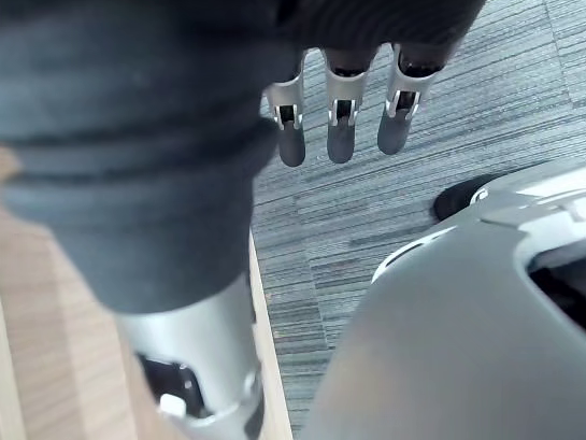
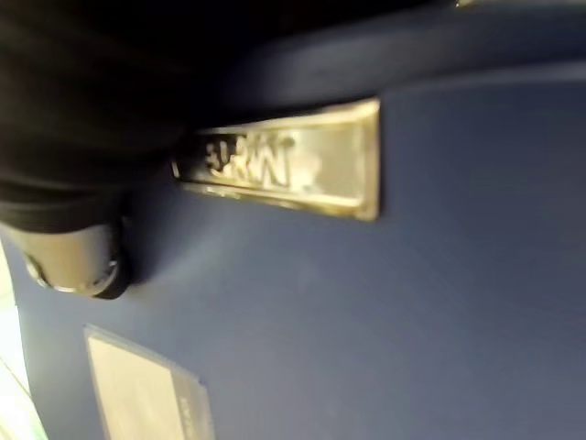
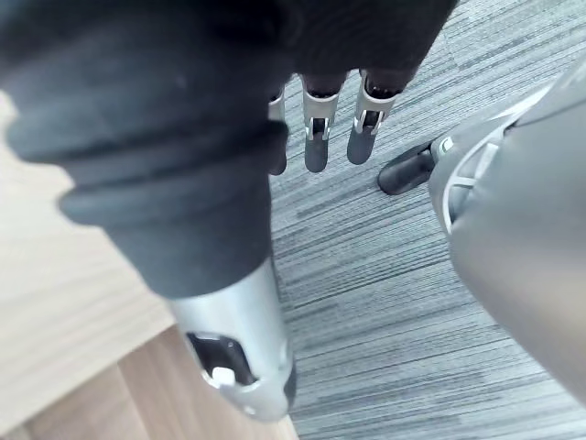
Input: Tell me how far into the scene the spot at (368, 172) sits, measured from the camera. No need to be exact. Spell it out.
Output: Fifty-six centimetres
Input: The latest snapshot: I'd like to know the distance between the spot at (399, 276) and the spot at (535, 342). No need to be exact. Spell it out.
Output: Forty-seven centimetres
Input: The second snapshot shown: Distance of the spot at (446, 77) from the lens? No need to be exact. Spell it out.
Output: Ten centimetres
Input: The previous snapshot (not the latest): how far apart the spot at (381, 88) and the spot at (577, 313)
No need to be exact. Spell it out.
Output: Eleven centimetres
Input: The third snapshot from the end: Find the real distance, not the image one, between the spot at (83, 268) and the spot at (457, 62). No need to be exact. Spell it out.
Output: Sixty-two centimetres
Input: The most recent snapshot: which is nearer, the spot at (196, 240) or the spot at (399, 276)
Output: The spot at (196, 240)
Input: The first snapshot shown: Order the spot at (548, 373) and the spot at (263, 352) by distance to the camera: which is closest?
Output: The spot at (548, 373)
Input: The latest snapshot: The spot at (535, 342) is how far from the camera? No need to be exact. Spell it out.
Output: Twelve centimetres
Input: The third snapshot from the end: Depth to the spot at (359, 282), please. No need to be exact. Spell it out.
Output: Sixty-one centimetres
